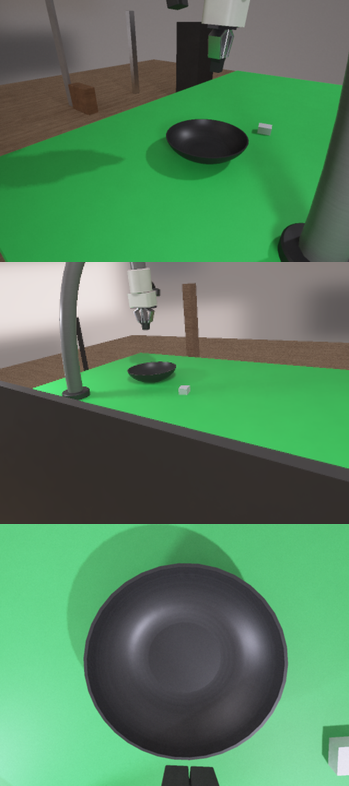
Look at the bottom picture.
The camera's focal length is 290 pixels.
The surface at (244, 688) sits 0.29 meters from the camera.
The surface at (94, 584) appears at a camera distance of 0.28 meters.
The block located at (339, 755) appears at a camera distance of 0.30 meters.
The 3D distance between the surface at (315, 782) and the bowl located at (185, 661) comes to 0.21 meters.
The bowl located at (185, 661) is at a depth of 0.30 meters.
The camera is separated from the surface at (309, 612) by 0.29 meters.
